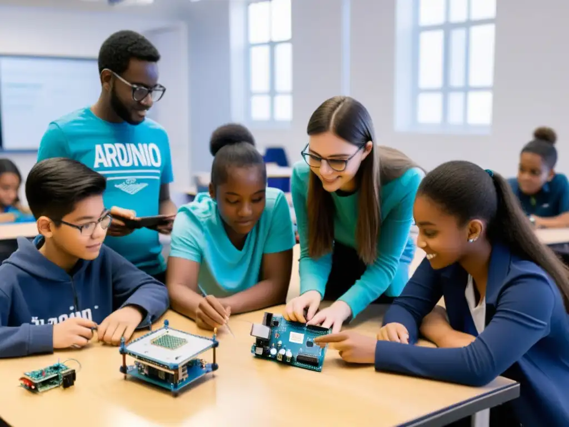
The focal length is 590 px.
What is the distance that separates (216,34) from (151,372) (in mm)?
7988

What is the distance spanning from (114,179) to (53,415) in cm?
107

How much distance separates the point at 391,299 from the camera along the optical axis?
80.4 inches

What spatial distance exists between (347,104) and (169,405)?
0.99m

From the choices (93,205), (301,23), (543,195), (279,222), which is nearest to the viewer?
(93,205)

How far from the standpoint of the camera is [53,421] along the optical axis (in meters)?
1.20

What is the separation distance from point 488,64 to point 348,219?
4521 mm

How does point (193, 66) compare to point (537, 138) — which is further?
point (193, 66)

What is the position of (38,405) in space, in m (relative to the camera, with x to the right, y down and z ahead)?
(-0.53, 0.42, 1.27)

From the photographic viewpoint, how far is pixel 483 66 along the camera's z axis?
19.3 feet

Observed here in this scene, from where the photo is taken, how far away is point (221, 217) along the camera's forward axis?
2.03 meters

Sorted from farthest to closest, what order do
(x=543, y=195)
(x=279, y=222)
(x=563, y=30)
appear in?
(x=563, y=30) → (x=543, y=195) → (x=279, y=222)

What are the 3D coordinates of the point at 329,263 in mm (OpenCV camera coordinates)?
(156, 172, 2023)

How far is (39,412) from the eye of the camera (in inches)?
48.8

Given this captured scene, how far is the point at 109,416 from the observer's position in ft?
4.02

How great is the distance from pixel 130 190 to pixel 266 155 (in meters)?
5.56

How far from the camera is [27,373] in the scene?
53.4 inches

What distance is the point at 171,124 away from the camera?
8922 millimetres

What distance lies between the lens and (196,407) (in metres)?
1.27

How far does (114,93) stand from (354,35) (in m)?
5.07

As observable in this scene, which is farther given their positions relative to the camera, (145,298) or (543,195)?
(543,195)

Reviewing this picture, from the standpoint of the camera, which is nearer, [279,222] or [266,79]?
[279,222]

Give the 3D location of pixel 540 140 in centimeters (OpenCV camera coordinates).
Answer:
(179, -51, 410)
